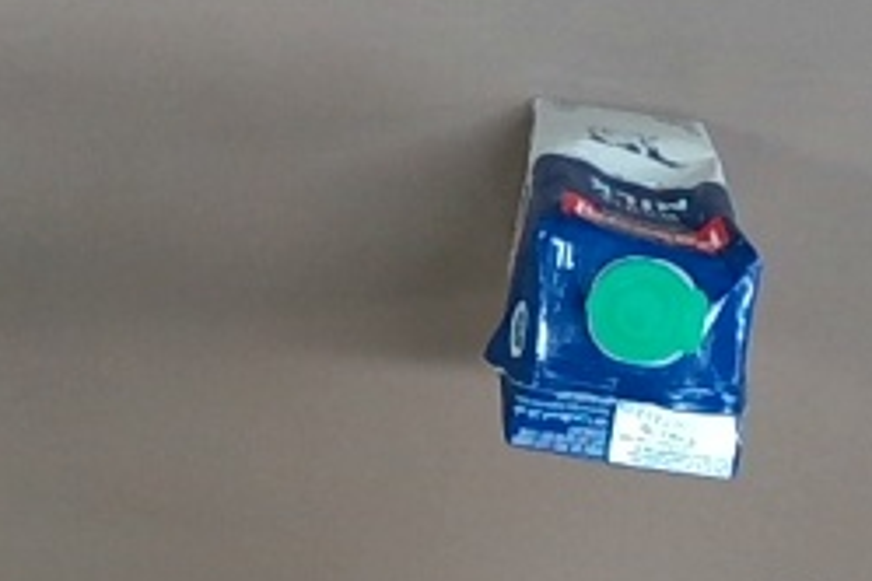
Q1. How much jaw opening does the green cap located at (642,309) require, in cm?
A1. roughly 3.6cm

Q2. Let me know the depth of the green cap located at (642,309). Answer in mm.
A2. Its depth is about 404mm.

